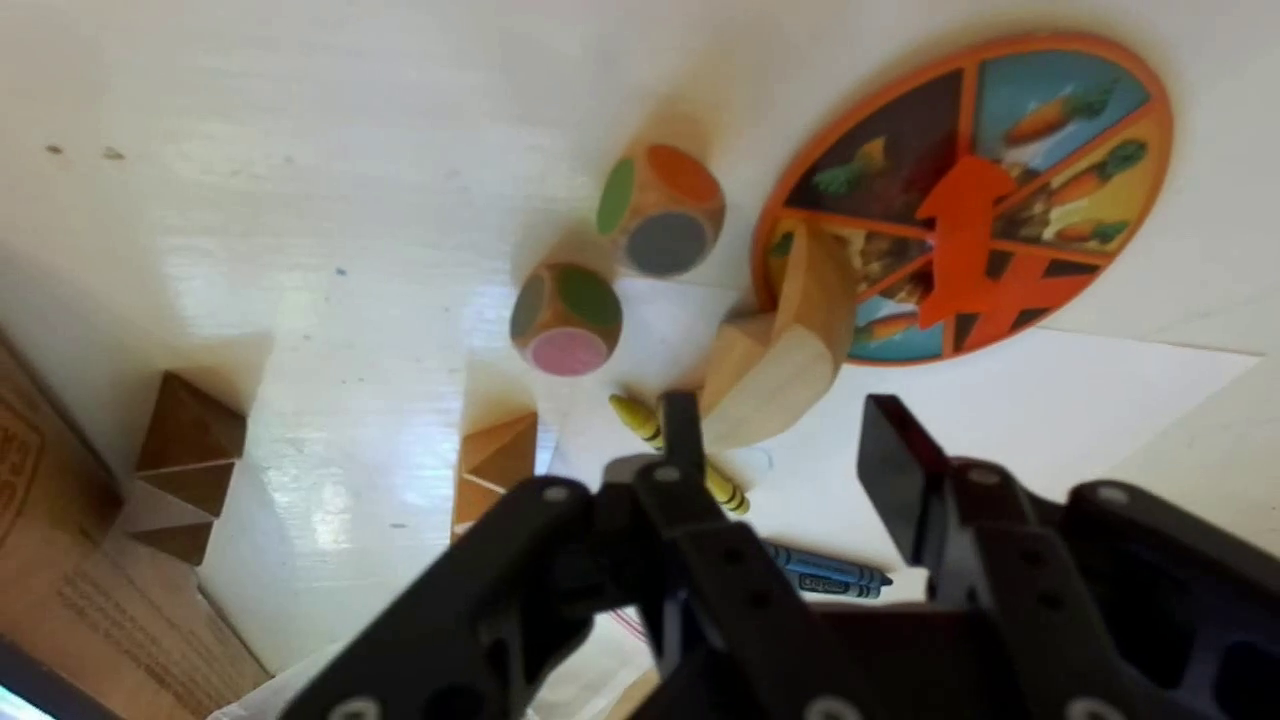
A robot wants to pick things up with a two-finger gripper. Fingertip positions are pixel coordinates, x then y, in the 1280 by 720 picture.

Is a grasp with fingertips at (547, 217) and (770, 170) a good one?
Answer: Yes

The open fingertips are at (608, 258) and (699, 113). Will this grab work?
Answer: Yes

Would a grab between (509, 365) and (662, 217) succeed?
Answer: No

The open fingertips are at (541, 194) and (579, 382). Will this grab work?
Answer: Yes

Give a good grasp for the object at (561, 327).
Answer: [[467, 309], [665, 299]]

